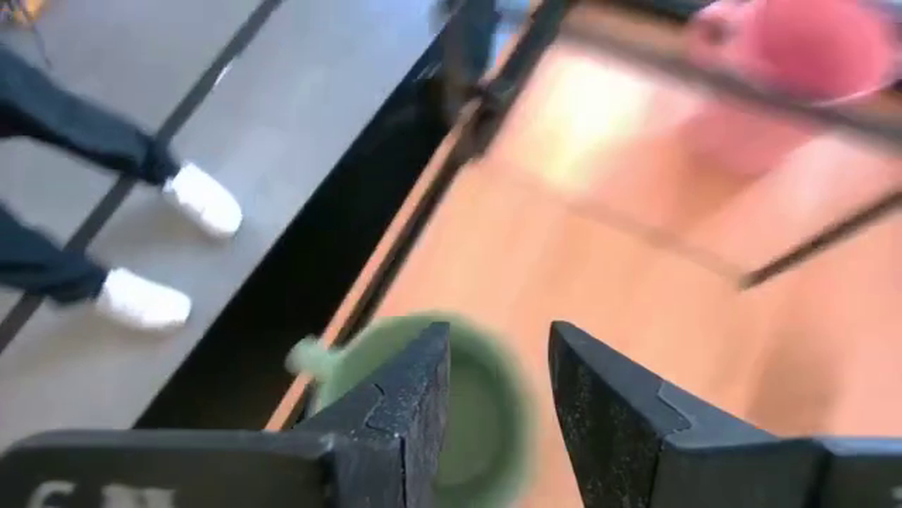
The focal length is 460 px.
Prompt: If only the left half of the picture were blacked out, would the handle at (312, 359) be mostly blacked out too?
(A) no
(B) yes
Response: (B) yes

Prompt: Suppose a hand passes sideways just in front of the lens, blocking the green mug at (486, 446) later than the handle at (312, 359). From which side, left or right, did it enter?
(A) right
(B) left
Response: (B) left

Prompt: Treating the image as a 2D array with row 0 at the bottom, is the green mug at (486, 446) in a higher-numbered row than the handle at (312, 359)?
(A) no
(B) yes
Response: (A) no

